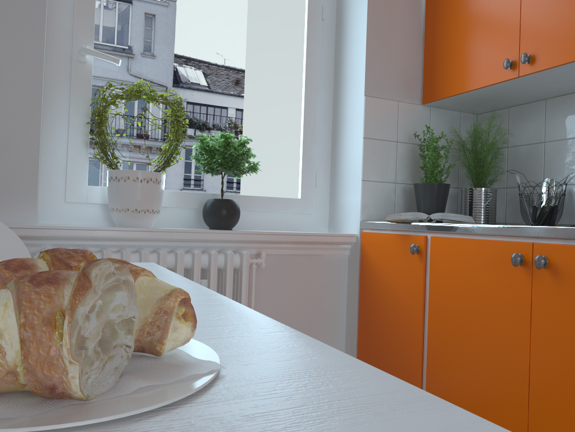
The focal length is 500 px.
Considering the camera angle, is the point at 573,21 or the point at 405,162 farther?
the point at 405,162

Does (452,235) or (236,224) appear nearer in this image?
(452,235)

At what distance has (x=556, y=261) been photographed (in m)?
1.34

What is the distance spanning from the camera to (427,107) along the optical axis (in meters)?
2.33

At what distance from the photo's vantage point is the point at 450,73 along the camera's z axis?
2.15m

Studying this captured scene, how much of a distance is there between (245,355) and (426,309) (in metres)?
1.63

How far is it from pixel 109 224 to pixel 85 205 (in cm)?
12

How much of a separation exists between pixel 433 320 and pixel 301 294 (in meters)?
0.60

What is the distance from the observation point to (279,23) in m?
2.30

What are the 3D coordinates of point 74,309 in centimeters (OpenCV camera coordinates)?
(-8, 4, 19)

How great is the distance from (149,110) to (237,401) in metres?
1.96

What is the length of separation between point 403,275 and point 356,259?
322 millimetres

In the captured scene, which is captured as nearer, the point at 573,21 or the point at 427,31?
the point at 573,21

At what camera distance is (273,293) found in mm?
2098

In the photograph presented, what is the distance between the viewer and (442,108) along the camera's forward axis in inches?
93.5

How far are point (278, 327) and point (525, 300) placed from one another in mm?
1279

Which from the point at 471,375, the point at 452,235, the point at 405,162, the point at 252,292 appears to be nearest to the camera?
the point at 471,375

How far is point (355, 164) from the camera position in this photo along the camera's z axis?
2230 millimetres

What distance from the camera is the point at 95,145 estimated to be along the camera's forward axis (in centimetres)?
197

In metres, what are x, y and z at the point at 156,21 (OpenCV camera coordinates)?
(-0.48, -0.78, 2.07)

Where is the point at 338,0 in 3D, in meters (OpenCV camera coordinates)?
(0.32, -1.02, 2.42)

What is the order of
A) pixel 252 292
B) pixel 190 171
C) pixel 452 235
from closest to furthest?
1. pixel 452 235
2. pixel 252 292
3. pixel 190 171

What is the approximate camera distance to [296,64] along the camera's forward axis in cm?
234
